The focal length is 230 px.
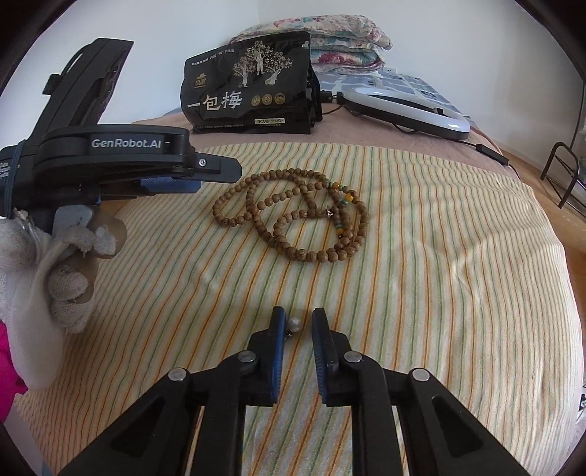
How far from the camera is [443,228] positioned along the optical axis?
0.501 feet

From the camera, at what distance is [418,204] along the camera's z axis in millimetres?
168

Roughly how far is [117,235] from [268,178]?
14.0 cm

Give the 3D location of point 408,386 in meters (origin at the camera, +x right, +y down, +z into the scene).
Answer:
(0.037, 0.044, 0.058)

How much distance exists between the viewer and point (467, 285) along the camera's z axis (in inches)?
4.81

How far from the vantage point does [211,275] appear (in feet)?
0.478

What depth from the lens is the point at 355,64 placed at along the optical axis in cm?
70.1

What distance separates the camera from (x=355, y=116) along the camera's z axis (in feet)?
1.032

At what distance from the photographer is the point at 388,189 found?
7.13 inches

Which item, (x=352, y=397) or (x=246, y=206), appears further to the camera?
(x=246, y=206)

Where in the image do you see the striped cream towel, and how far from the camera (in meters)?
(440, 278), 0.128 meters

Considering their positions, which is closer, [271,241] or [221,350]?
[221,350]

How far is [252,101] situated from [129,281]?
278 mm

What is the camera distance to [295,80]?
0.747 feet

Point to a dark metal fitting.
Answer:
(289, 334)

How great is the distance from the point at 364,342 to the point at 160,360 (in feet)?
0.402

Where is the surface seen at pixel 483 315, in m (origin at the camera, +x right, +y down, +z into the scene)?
(0.126, 0.041, 0.107)

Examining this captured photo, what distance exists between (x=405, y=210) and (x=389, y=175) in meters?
0.051

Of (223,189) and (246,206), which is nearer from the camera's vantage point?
(246,206)
